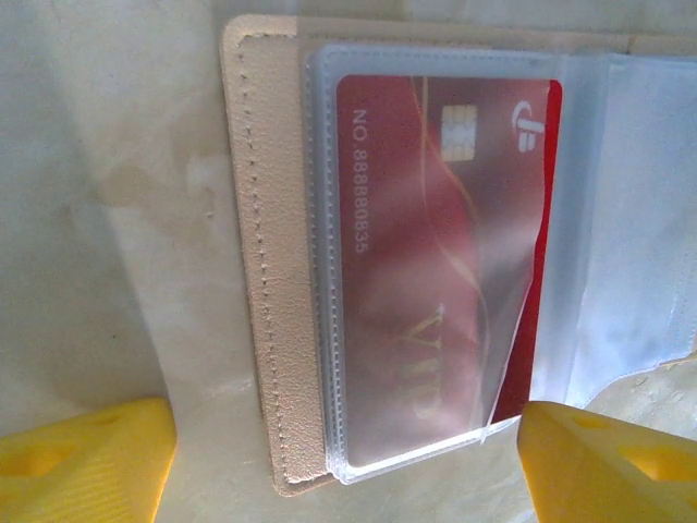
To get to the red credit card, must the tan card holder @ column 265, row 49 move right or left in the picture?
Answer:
Right
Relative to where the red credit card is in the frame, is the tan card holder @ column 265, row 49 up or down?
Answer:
Up
